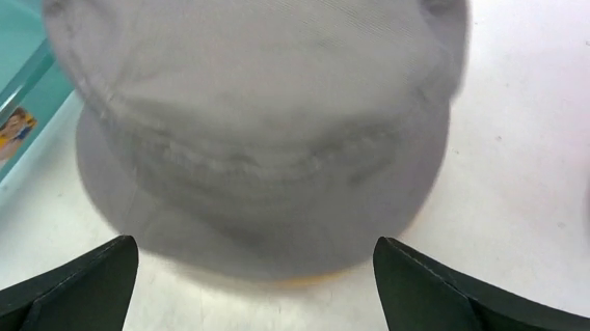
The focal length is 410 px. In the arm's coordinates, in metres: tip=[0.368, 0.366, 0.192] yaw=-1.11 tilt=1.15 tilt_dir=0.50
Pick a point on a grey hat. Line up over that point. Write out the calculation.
Grey hat: pixel (265, 82)
Spot straight below the gripper: (259, 258)
Gap right in the image ≈ 0.009 m
Gap up in the image ≈ 0.040 m
Image right, in the arm's axes = (cos(yaw), sin(yaw)) = (cos(-1.11), sin(-1.11)) = (0.445, -0.896)
Image up, in the arm's axes = (-sin(yaw), cos(yaw)) = (0.896, 0.445)
Move = gap right × image right + gap up × image up = 0.009 × (0.445, -0.896) + 0.040 × (0.896, 0.445) = (0.040, 0.010) m
Goal = tip + move = (0.368, 0.366) + (0.040, 0.010) = (0.408, 0.376) m
Distance to move = √(0.040² + 0.010²) = 0.041 m
Lined up already (within 0.02 m)? 0.041 ≥ 0.02, so no
